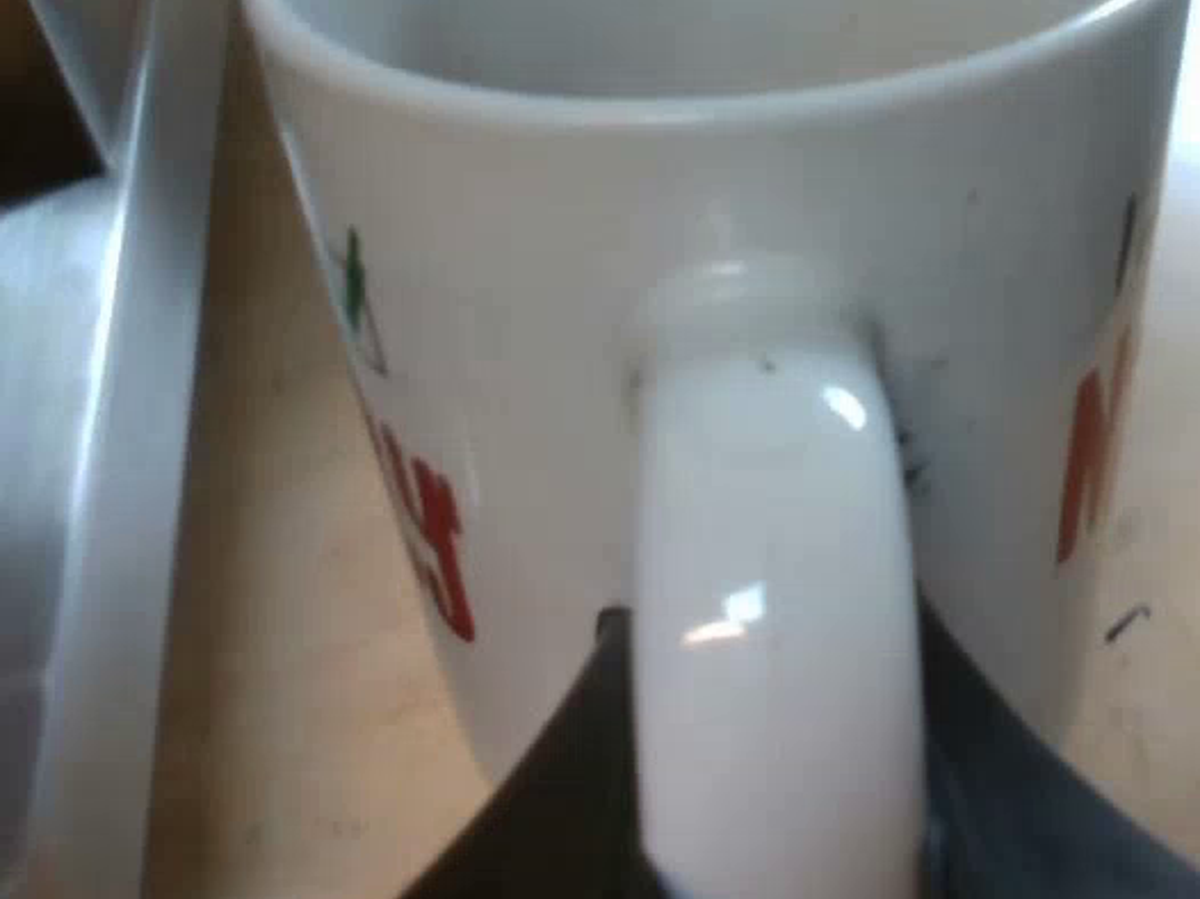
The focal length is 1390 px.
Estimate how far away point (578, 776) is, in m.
0.08
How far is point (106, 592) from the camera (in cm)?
18.8
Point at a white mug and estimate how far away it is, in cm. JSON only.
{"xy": [726, 142], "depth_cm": 10.1}
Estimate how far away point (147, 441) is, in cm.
21.0
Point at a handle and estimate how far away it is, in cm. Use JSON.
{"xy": [779, 708], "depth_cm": 8.3}
